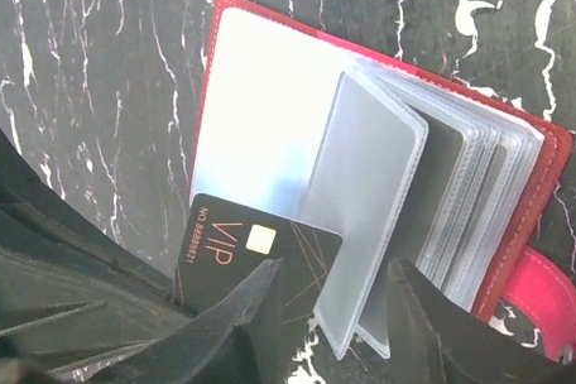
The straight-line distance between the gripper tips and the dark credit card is 5.5 cm.
